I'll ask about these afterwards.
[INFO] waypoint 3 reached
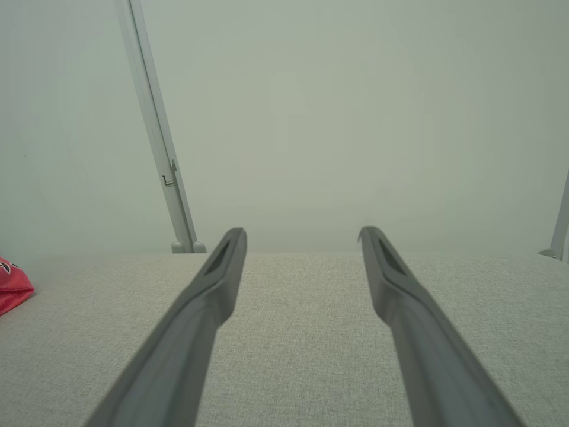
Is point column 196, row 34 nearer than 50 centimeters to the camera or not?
nope
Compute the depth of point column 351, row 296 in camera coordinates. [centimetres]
34.9 centimeters
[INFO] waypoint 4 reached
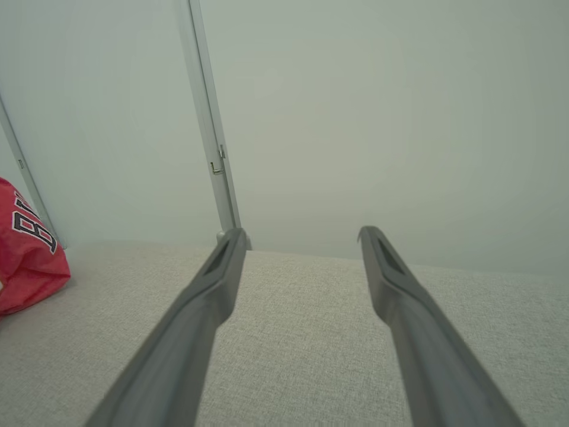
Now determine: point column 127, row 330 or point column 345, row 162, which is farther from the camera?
point column 345, row 162
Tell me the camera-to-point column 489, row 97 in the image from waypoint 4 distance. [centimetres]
46.8 centimeters
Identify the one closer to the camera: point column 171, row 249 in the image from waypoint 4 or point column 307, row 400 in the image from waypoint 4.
point column 307, row 400 in the image from waypoint 4
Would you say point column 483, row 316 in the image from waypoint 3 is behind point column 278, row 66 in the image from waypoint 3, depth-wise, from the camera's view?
nope
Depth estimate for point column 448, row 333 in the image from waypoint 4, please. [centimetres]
6.6 centimeters
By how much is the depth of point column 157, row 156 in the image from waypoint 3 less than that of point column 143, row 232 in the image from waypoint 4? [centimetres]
17.4 centimeters
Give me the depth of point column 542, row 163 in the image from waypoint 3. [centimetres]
55.0 centimeters
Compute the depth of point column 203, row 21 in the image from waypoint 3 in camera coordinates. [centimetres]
64.9 centimeters
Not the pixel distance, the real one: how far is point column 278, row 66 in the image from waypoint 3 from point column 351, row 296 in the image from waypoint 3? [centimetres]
52.2 centimeters
